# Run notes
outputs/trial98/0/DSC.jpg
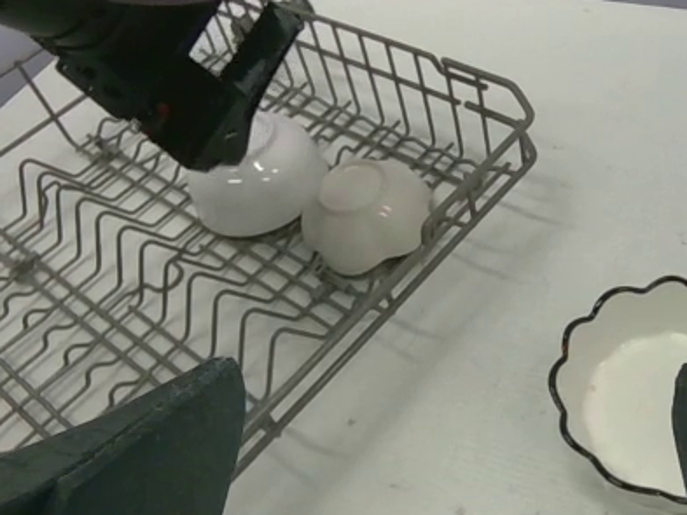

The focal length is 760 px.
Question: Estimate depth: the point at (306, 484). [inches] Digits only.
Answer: 18.1

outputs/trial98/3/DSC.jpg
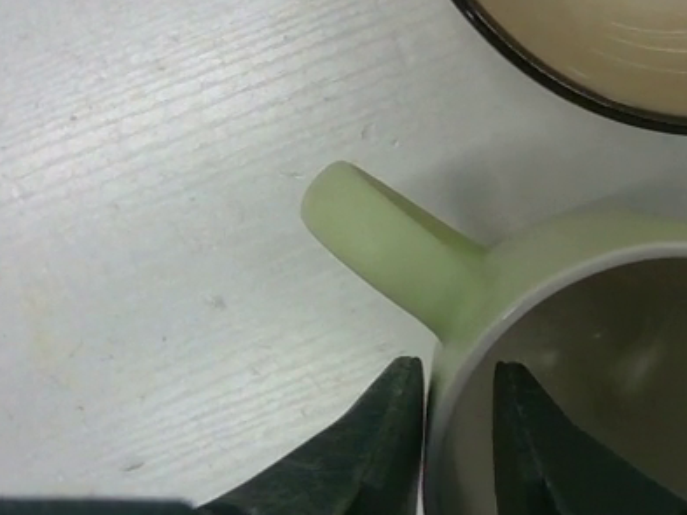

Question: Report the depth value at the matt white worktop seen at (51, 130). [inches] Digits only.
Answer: 8.7

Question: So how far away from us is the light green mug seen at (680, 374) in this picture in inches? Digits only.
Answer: 6.4

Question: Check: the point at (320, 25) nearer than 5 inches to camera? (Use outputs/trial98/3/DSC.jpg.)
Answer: No.

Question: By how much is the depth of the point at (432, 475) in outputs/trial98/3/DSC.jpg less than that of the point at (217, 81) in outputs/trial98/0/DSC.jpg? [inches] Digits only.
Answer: 12.0

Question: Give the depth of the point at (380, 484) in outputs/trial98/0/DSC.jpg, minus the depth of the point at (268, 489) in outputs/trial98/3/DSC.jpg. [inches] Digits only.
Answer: 14.3

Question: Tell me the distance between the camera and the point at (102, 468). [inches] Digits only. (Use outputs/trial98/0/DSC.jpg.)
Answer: 3.8

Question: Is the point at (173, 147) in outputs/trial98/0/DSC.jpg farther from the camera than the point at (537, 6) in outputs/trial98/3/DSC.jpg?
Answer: Yes.

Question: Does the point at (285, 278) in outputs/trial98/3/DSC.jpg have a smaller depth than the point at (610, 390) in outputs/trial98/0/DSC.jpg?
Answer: Yes.

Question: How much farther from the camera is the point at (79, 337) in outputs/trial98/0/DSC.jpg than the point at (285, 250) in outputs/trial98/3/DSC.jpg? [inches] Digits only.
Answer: 14.6

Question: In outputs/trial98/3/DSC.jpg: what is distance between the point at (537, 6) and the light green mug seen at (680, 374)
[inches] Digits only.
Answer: 3.5

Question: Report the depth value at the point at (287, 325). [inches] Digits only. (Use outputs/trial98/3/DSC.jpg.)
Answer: 8.8

